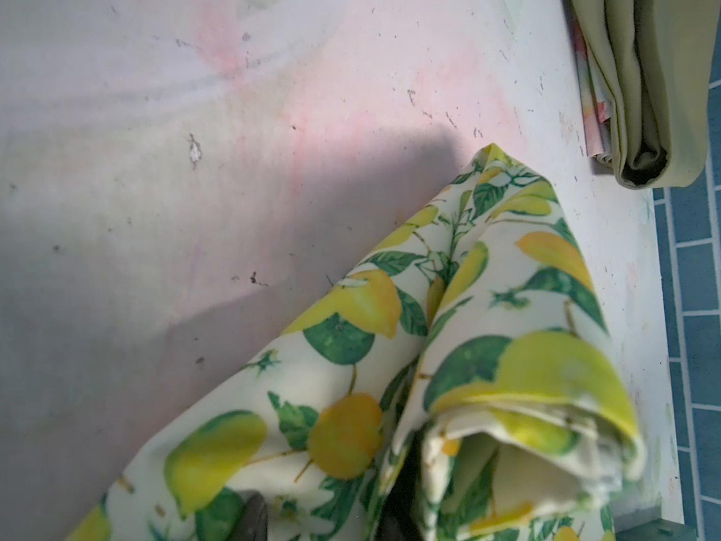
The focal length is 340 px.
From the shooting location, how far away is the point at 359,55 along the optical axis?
14.6cm

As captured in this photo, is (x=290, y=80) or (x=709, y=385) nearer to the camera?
(x=290, y=80)

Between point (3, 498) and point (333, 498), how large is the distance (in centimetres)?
6.9

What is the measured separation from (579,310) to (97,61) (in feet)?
0.405

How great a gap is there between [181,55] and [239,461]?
0.332 ft

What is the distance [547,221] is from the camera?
10.9 centimetres

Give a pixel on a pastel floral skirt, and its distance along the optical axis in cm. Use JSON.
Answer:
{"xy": [592, 117], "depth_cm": 32.9}

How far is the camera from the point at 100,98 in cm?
7.9

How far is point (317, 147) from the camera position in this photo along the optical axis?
0.125 m

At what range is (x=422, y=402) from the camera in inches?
2.82

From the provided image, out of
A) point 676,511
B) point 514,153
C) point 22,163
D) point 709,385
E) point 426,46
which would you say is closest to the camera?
point 22,163

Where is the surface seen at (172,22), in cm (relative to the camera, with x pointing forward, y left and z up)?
(9.4, 5.2, 6.2)

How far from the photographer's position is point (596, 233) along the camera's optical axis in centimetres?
34.5

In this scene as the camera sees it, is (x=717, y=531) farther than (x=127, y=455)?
Yes

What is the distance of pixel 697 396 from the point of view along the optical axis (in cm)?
54.2

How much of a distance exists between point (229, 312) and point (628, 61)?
0.370 meters

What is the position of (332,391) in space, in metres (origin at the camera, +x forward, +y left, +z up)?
(0.085, 0.008, -0.030)

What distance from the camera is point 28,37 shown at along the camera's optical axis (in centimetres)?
7.2
